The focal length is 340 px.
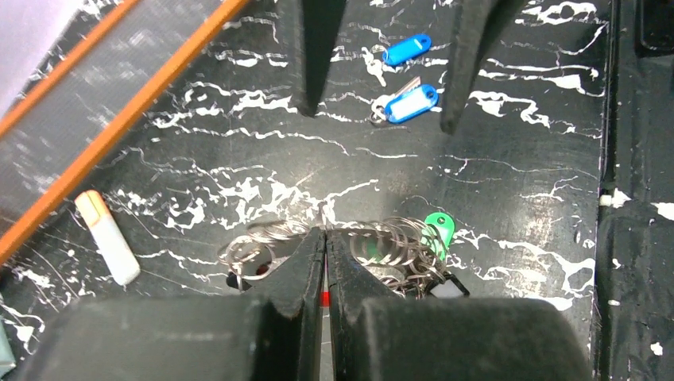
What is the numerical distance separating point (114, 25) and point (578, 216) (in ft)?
1.898

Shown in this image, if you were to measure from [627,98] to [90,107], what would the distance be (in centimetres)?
55.4

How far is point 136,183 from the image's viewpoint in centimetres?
35.9

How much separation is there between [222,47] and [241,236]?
0.246 m

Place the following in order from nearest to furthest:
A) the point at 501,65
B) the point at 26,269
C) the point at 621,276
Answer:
the point at 621,276 < the point at 501,65 < the point at 26,269

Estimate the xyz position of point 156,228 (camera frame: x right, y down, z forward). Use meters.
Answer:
(-0.168, 0.034, 0.329)

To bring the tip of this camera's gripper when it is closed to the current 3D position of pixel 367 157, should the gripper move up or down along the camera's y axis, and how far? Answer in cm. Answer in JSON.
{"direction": "up", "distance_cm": 4.9}

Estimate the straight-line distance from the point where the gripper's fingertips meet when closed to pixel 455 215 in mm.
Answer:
146

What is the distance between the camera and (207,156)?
347 millimetres

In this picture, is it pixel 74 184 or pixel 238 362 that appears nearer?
pixel 238 362

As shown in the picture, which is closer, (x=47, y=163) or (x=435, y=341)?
(x=435, y=341)

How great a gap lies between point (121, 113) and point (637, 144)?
1.554 ft

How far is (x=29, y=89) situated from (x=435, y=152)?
56.8cm

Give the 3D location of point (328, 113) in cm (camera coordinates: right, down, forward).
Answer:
(-0.2, -7.7, 32.9)

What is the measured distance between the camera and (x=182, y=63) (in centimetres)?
38.2

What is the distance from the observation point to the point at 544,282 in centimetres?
22.7

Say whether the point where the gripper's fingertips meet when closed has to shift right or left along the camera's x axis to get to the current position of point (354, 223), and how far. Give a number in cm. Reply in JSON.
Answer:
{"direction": "right", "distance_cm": 2.1}

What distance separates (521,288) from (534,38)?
22.0cm

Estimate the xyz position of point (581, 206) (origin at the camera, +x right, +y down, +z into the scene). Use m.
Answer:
(0.176, 0.009, 0.239)

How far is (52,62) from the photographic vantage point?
49.7cm

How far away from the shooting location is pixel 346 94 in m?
0.331

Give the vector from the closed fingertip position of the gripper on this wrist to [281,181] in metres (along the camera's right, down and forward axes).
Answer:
(-0.042, -0.029, 0.163)

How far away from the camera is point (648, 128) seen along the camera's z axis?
0.817 ft

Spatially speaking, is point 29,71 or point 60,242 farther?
point 29,71

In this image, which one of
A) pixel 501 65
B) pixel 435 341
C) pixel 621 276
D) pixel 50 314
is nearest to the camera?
pixel 435 341

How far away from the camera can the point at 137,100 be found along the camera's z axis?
37.5 cm

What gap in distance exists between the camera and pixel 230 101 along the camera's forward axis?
37.0 centimetres
